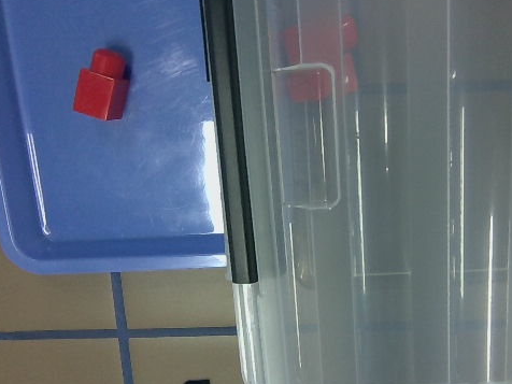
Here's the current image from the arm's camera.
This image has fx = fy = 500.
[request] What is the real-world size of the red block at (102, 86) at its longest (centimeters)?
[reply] 5.7 cm
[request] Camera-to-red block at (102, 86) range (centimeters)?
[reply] 40.9 cm
